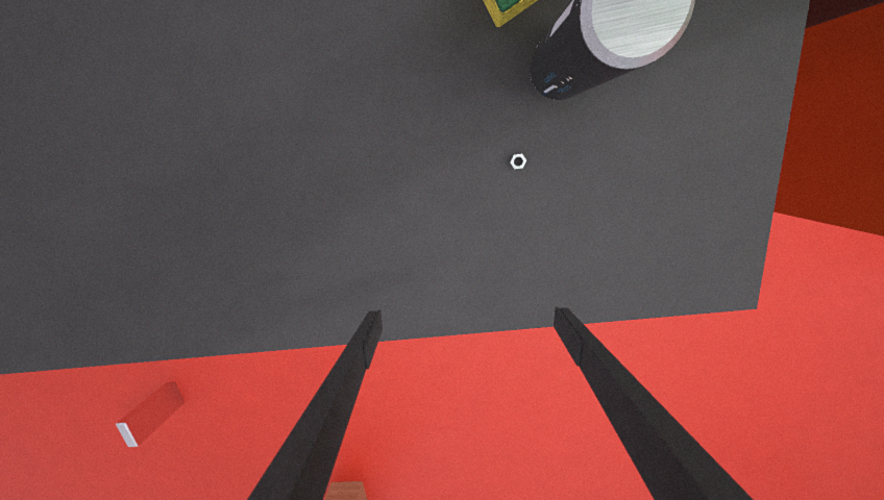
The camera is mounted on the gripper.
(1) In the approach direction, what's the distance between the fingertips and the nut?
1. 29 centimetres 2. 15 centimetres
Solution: 2
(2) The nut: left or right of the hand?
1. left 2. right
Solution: 2
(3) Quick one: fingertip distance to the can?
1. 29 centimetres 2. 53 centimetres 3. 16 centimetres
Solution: 3
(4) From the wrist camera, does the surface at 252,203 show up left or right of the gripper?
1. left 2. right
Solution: 1
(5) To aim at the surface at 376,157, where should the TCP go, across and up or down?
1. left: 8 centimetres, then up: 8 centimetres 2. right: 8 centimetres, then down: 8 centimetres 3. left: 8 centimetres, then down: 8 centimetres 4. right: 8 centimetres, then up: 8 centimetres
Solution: 1
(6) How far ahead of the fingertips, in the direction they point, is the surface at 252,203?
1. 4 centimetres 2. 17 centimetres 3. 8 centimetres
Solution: 2
